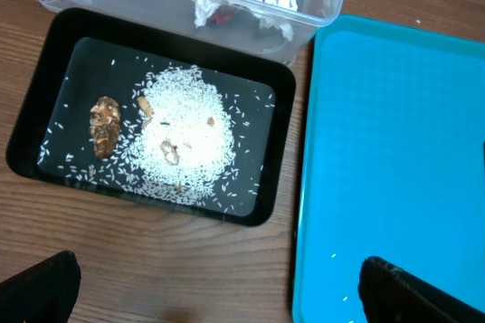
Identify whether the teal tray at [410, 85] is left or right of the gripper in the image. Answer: Right for the teal tray at [410, 85].
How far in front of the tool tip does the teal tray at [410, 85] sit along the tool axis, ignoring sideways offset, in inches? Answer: It's 13.1 in.
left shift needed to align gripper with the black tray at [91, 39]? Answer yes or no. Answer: Yes
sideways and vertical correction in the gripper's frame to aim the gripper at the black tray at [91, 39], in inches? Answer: The gripper should go 6.0 in left and 2.1 in up.
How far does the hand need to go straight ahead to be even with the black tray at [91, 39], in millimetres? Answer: 301 mm forward.
